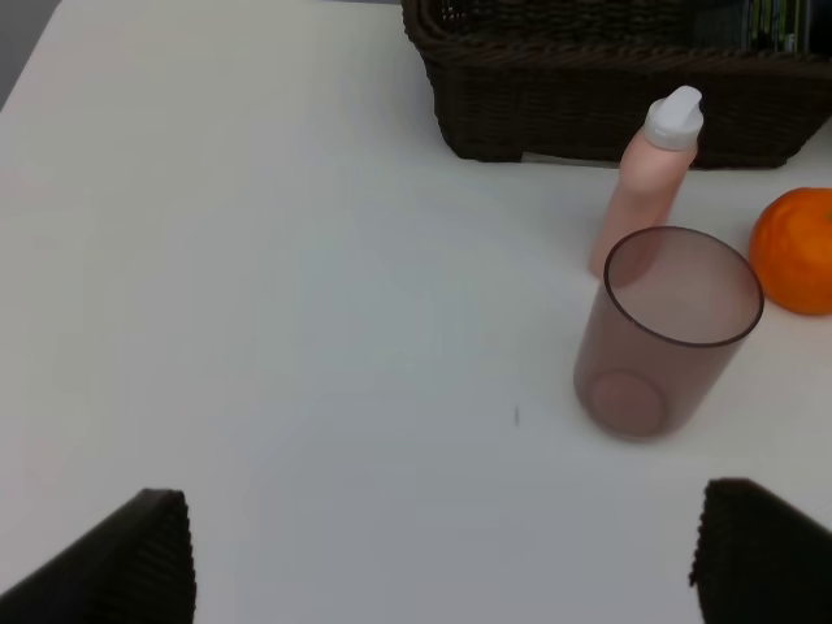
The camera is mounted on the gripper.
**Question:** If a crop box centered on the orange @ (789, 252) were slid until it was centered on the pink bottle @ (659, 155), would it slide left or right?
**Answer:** Left.

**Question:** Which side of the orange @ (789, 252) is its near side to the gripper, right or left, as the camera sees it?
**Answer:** Left.

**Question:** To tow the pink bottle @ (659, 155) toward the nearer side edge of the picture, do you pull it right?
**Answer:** Yes.

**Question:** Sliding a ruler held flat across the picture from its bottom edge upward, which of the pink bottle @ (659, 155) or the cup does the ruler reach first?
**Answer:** The cup.

